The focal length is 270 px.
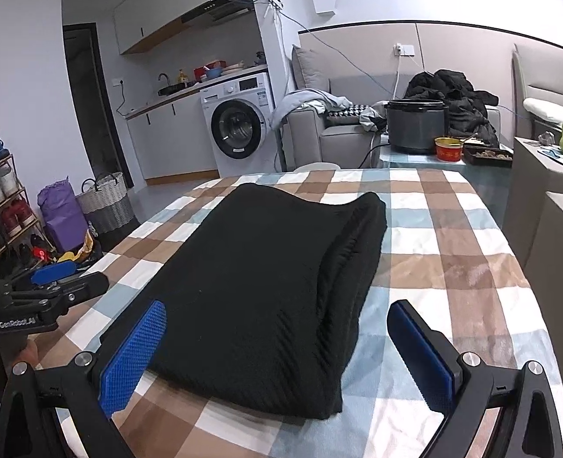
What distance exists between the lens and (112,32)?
200.2 cm

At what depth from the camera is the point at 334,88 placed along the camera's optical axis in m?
2.064

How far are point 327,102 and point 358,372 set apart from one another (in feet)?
6.538

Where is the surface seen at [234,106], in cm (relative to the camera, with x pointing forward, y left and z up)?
(217.7, 42.0, 109.7)

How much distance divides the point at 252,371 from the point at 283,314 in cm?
6.2

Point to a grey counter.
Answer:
(560, 259)

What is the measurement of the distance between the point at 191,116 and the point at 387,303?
2639 millimetres

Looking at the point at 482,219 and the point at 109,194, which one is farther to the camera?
the point at 109,194

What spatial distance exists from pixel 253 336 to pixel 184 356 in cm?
6.6

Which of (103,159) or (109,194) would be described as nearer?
(109,194)

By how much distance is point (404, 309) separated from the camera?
9.8 centimetres

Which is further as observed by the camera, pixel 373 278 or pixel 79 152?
pixel 79 152

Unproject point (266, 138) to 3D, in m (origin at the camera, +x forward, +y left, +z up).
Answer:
(2.255, 0.133, 0.799)

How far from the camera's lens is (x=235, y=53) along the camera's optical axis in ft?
7.067

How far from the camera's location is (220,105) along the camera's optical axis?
2215 mm

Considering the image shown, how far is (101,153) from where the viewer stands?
2284 mm

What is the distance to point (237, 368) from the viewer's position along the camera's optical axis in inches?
7.28

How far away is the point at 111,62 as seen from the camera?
2.127 m
